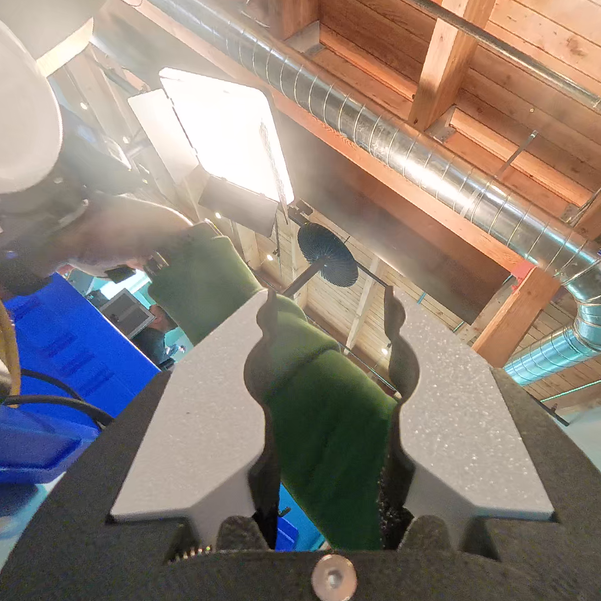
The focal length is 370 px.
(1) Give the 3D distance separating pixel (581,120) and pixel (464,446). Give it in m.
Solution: 2.74 meters or so.
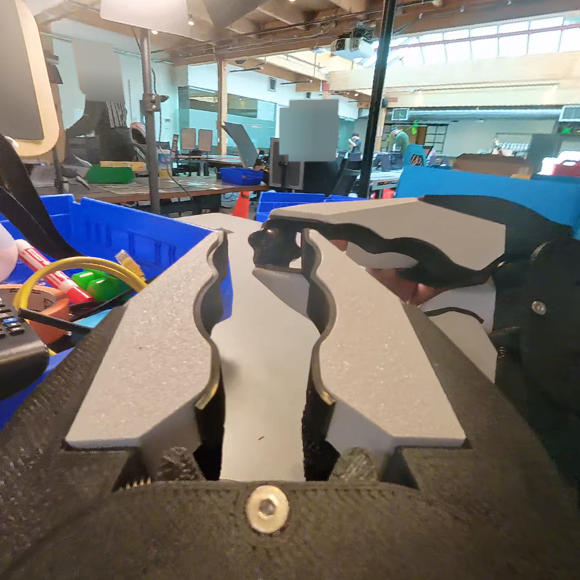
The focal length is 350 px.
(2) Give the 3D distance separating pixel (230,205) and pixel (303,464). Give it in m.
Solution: 4.35 meters or so.
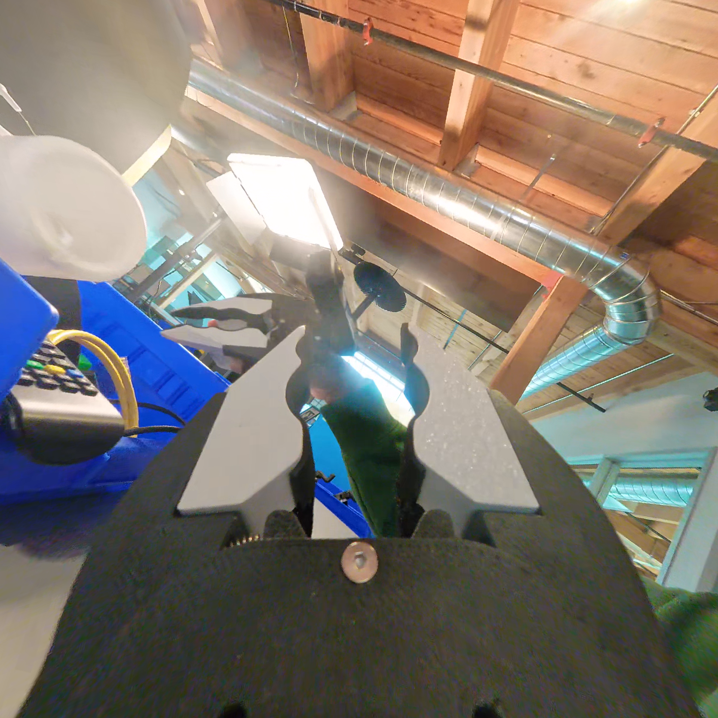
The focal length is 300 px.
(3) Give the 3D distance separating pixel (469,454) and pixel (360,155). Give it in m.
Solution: 2.57 meters or so.
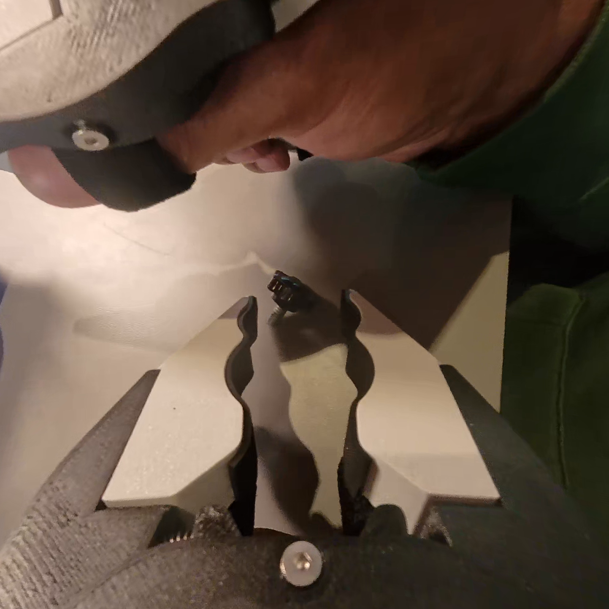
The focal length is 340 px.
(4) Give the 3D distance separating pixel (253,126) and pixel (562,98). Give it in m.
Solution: 0.09 meters or so.
